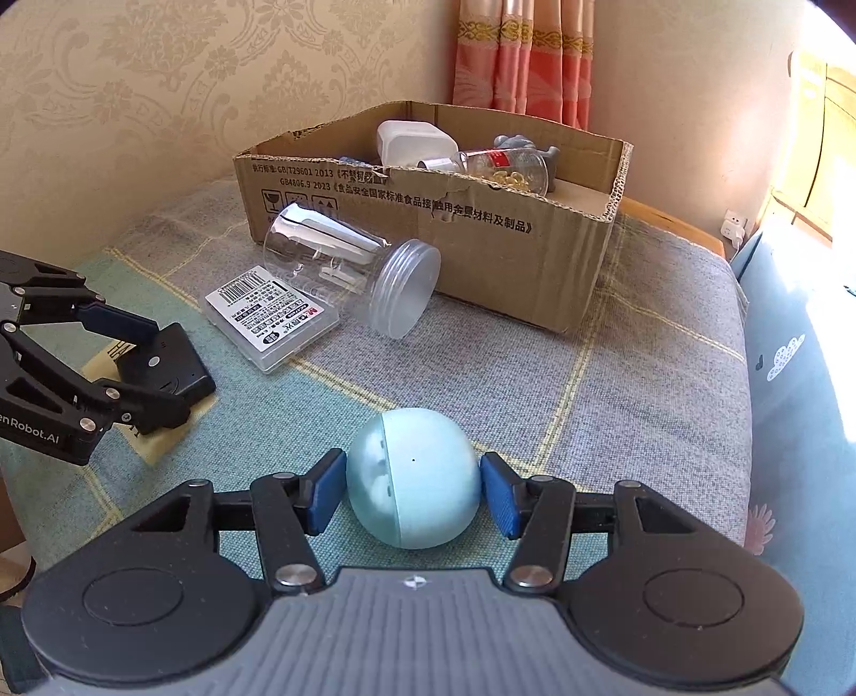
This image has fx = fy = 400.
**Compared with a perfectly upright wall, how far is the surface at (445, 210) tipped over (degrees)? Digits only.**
2

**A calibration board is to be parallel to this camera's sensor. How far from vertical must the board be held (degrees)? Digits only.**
45

